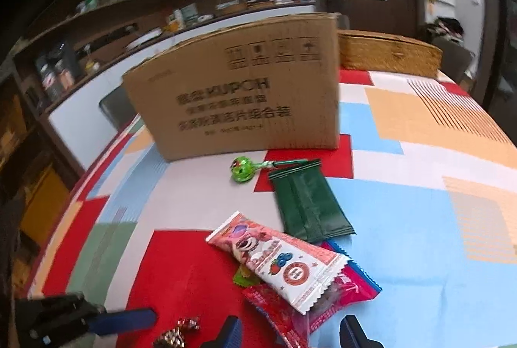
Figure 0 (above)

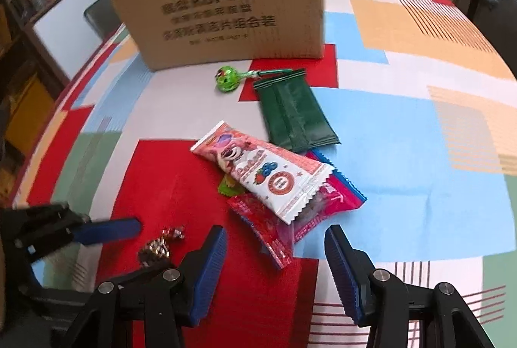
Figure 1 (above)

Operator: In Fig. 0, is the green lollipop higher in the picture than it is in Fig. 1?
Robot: No
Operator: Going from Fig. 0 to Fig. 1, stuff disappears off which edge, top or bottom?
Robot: Top
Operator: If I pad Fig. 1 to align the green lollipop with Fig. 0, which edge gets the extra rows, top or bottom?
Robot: Top
